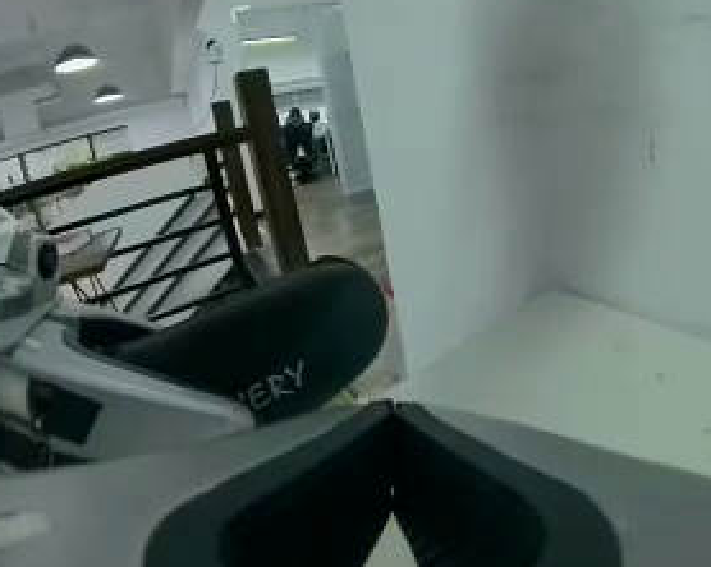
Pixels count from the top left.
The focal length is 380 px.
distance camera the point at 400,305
It's about 32.6 in away.

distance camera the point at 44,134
It's about 203.8 in away.

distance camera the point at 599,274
It's about 14.4 in away.

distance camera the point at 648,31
It's about 8.8 in away.

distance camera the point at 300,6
It's about 133.3 in away.

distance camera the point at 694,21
It's about 7.4 in away.

